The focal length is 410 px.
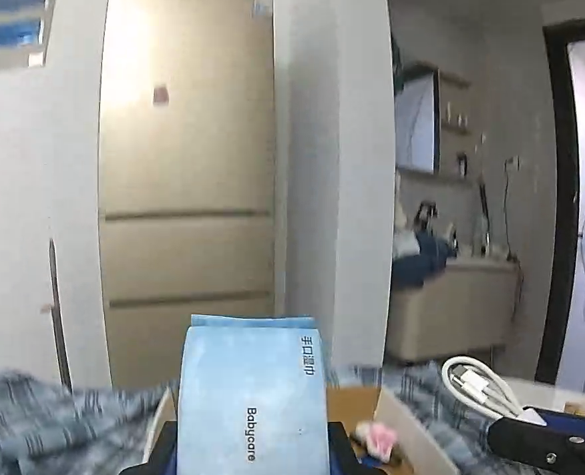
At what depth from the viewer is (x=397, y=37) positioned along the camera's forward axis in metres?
2.013

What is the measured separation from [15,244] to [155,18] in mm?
1008

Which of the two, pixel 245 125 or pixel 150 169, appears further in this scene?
pixel 245 125

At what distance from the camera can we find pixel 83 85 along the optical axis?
1444mm

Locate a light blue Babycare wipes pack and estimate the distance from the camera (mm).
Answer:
[255,443], 97 mm

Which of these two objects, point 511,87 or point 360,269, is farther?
point 511,87

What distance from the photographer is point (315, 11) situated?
5.064ft

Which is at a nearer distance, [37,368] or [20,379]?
[20,379]

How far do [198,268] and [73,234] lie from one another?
661mm

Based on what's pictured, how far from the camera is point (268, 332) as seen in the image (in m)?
0.123

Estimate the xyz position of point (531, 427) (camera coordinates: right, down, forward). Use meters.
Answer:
(0.110, 0.077, 0.146)

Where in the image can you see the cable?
[481,385]

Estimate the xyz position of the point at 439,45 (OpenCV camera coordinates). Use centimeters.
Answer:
(86.3, -116.2, 212.3)

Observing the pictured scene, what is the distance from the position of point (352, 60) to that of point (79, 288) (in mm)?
1366

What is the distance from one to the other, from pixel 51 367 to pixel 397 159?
6.509 ft

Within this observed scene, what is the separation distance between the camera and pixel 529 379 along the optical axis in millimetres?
1873

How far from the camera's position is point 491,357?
6.963 ft

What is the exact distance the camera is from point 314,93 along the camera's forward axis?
5.200 feet

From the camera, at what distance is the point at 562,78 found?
170.5 cm
